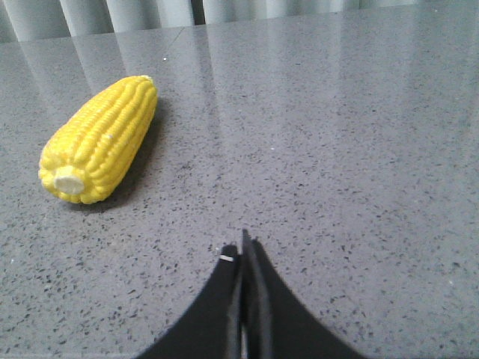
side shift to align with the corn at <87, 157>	0.093 m left.
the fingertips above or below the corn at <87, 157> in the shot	Below.
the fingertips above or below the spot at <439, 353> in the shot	Above.
